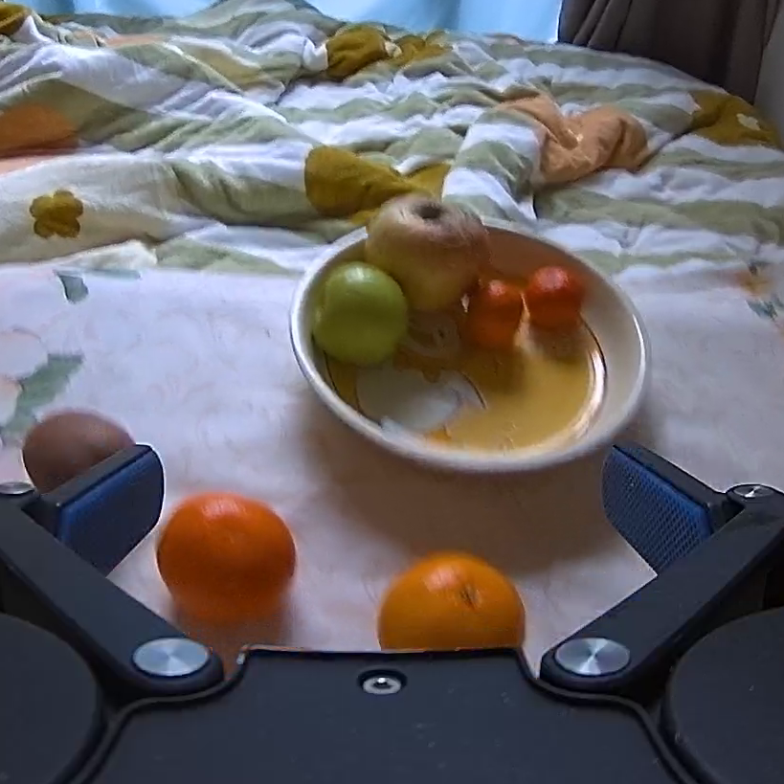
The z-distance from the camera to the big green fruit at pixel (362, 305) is 36.7 cm.
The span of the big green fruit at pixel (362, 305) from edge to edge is 4.7 cm.
